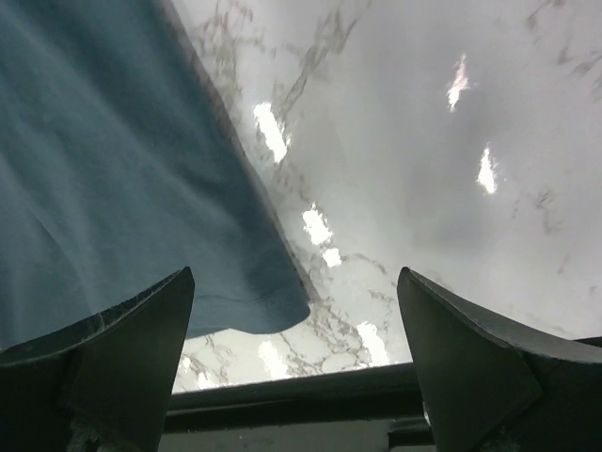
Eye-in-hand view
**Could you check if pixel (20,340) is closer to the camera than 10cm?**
no

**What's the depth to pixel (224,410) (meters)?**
It's roughly 0.261m from the lens.

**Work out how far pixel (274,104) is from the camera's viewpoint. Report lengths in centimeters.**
About 15.4cm.

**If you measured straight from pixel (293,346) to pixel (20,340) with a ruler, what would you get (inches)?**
About 8.7in.

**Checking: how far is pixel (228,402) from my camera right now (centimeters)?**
25.6cm or so.

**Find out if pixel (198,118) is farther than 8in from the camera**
no

